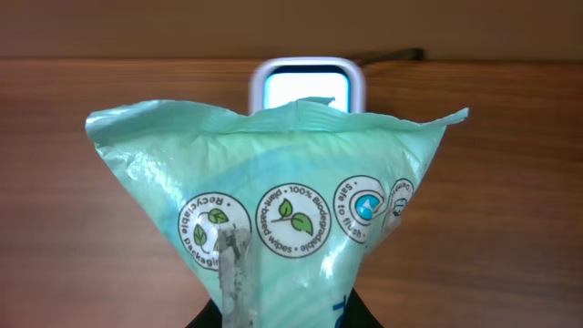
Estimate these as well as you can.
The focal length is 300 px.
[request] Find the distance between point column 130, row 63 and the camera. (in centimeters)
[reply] 35.8 centimeters
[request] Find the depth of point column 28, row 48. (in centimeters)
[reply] 36.2 centimeters
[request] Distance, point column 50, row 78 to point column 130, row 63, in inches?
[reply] 4.1 inches
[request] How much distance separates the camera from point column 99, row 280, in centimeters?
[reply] 28.1 centimeters
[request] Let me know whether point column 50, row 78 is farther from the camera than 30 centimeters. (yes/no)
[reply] Yes
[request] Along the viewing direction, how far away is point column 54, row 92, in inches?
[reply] 14.0 inches
